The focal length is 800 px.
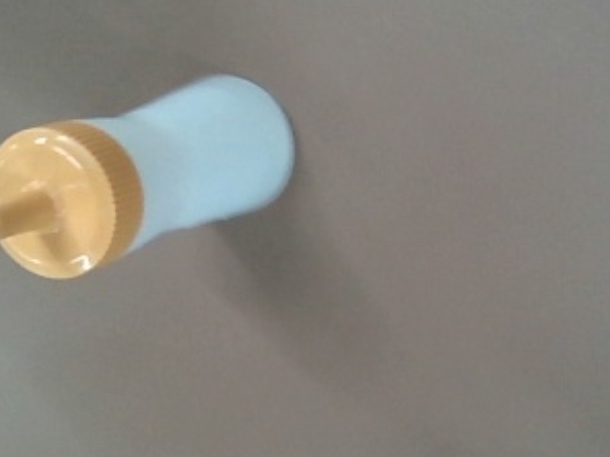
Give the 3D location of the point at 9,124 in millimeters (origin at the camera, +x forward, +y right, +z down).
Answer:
(454, -168, -59)

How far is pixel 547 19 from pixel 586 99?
0.130ft

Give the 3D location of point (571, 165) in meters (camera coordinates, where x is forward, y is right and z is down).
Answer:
(0.360, 0.121, -0.029)

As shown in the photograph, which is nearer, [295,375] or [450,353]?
[450,353]

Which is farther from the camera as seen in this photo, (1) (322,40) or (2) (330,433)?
(2) (330,433)

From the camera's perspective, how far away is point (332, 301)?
41.4 centimetres

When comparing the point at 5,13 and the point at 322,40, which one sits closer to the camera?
the point at 322,40

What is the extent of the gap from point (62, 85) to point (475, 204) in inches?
9.09

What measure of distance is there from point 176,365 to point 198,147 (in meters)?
0.174

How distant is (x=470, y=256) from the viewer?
0.385 metres

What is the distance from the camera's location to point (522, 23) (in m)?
0.353

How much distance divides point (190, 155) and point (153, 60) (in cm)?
12.1

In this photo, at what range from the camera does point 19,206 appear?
258 millimetres

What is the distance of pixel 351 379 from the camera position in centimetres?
42.0

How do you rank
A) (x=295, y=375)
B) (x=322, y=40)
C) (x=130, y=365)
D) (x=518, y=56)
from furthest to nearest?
(x=130, y=365) > (x=295, y=375) > (x=322, y=40) > (x=518, y=56)

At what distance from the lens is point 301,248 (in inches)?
16.24

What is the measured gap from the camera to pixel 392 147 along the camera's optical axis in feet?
1.263

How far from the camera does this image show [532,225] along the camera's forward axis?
14.64 inches

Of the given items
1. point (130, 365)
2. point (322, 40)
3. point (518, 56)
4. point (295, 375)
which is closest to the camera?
point (518, 56)

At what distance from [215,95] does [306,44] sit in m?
0.055

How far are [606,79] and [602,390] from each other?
0.481 feet

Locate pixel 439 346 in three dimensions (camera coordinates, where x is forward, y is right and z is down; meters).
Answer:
(0.400, 0.068, 0.060)

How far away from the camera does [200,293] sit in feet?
1.438
